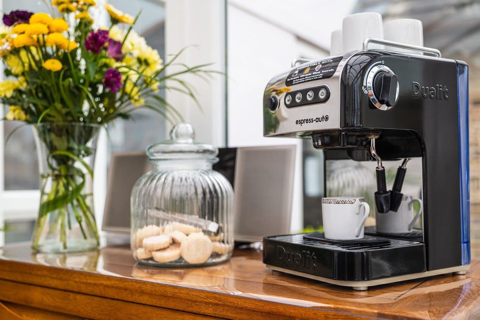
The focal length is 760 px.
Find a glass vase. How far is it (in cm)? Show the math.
Location: (65, 188)
Edges: (65, 251), (66, 122)
Span in the image = √((66 − 65)² + (251 − 122)²) = 129 px
Actual span ≈ 21.9 cm
Distance from the camera = focal length × actual span ÷ span in the image = 760 × 21.9 ÷ 129 = 129.0 cm
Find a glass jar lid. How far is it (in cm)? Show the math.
Location: (182, 146)
Edges: (147, 148), (217, 148)
Span in the image = 217 − 147 = 70 px
Actual span ≈ 11.0 cm
Distance from the camera = focal length × actual span ÷ span in the image = 760 × 11.0 ÷ 70 = 119.4 cm
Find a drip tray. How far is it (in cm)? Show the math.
Location: (345, 257)
Edges: (263, 252), (424, 259)
Span in the image = √((424 − 263)² + (259 − 252)²) = 161 px
Actual span ≈ 20.7 cm
Distance from the camera = focal length × actual span ÷ span in the image = 760 × 20.7 ÷ 161 = 97.7 cm
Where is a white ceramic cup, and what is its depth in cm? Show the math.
Location: (344, 217)
Edges: (323, 221), (369, 212)
Span in the image = √((369 − 323)² + (221 − 212)²) = 47 px
Actual span ≈ 6.3 cm
Distance from the camera = focal length × actual span ÷ span in the image = 760 × 6.3 ÷ 47 = 101.9 cm
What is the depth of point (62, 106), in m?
1.286
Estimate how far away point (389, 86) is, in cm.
94.6
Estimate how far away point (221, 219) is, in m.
1.188
